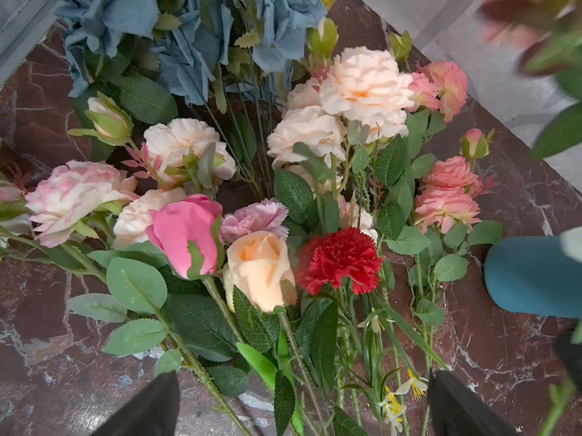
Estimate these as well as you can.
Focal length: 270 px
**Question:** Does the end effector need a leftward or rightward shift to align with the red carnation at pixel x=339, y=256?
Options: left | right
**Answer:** right

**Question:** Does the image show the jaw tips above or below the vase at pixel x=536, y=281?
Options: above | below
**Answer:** below

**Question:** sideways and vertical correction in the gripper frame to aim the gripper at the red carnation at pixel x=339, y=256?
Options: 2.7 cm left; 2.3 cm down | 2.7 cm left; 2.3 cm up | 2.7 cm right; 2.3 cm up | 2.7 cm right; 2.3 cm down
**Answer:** 2.7 cm right; 2.3 cm down

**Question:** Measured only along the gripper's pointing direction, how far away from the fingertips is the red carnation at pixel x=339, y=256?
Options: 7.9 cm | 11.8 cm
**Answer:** 11.8 cm

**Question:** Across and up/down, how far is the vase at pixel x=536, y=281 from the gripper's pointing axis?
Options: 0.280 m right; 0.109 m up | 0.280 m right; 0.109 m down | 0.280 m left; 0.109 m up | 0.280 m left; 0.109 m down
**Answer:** 0.280 m right; 0.109 m down

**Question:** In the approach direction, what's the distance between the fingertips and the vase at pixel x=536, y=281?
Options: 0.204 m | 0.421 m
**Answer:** 0.204 m

